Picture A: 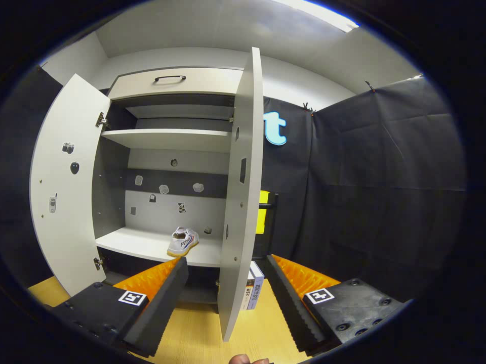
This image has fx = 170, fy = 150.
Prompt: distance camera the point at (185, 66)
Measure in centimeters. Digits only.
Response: 43.2

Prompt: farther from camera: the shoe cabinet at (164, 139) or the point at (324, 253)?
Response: point at (324, 253)

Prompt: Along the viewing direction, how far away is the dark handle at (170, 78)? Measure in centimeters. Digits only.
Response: 41.4

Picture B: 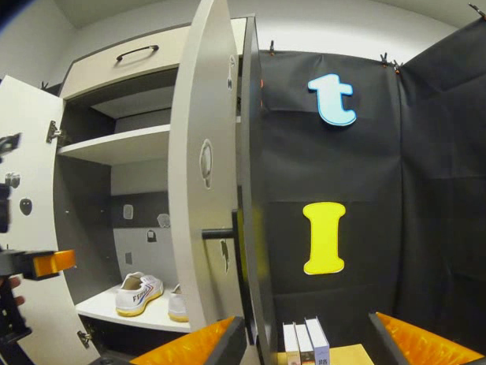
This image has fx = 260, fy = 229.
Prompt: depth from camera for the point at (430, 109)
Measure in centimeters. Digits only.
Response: 76.6

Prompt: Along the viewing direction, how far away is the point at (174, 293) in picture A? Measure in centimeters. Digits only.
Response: 8.5

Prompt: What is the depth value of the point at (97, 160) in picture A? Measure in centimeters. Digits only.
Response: 39.3

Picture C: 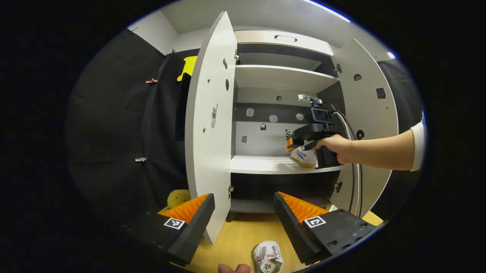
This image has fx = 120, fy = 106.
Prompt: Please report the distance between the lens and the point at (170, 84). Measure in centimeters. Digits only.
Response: 80.3

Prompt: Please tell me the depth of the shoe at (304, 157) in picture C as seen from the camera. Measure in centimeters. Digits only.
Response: 43.3

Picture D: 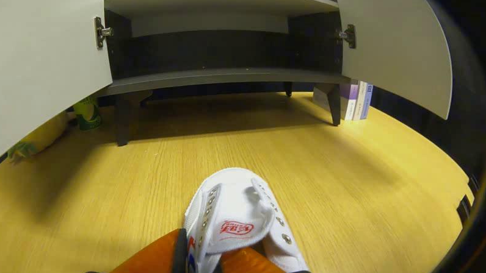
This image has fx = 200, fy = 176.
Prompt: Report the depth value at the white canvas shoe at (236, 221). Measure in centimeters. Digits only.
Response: 14.1

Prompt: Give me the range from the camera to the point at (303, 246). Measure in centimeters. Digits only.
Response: 16.5

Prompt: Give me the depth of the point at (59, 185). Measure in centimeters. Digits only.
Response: 19.5

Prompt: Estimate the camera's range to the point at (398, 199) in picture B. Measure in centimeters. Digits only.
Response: 91.2

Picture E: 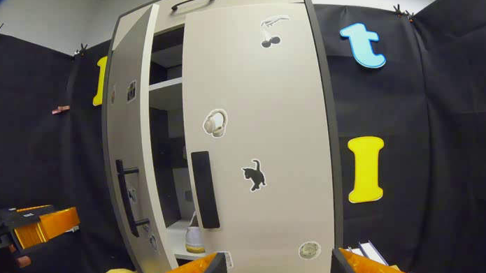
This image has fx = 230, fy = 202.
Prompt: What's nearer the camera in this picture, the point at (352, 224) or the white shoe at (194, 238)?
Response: white shoe at (194, 238)

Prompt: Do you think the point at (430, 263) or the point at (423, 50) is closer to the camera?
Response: point at (430, 263)

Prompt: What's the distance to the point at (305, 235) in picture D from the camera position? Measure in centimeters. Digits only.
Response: 17.7

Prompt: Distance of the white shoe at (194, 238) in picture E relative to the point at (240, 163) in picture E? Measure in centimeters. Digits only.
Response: 26.6

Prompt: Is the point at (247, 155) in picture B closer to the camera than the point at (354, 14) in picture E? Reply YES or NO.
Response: YES.

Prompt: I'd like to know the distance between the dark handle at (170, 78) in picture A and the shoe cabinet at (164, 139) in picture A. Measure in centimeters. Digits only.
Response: 26.2

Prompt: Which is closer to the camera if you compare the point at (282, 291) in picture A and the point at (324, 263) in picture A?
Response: point at (282, 291) in picture A

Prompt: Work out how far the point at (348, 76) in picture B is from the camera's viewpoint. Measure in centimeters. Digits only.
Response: 101.7

